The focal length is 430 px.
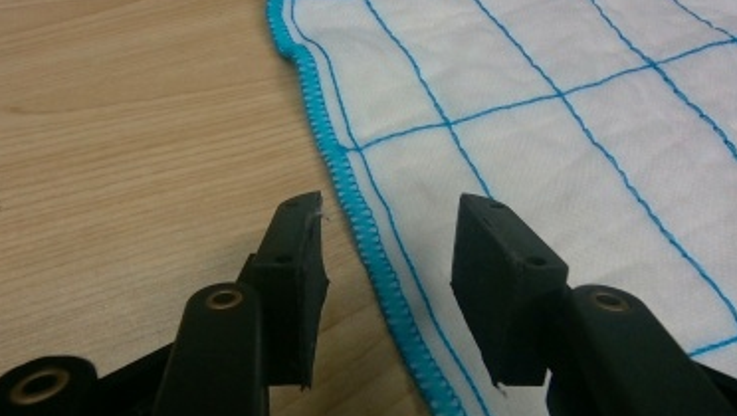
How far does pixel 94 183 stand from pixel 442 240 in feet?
0.359

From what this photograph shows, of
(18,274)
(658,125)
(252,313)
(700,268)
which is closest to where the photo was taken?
(252,313)

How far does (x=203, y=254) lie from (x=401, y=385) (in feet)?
0.215

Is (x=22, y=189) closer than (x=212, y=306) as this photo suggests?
No

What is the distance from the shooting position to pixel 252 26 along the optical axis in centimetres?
17.5

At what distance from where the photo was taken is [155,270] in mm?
118

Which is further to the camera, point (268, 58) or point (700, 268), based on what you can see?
point (268, 58)

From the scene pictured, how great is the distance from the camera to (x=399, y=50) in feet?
0.573

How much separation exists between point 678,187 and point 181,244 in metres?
0.163

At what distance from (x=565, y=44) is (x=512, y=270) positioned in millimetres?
151

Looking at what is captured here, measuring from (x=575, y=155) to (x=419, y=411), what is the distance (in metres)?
0.103

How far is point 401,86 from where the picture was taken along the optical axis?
0.164 meters

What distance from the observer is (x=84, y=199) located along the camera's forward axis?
0.417 ft

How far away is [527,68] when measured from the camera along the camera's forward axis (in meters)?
0.175

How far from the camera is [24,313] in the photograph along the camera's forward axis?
0.354 feet

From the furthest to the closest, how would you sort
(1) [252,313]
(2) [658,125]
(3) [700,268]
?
(2) [658,125]
(3) [700,268]
(1) [252,313]

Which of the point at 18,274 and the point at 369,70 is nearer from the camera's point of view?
the point at 18,274

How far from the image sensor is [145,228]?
0.124 meters

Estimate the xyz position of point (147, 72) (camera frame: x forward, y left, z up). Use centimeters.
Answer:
(15.7, 8.2, 5.0)

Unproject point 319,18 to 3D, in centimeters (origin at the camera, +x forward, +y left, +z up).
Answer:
(18.1, 2.1, 7.9)

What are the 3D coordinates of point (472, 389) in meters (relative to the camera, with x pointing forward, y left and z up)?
(0.109, -0.026, -0.046)

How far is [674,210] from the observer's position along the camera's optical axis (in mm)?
145

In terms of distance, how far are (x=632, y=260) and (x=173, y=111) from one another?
15.8 centimetres
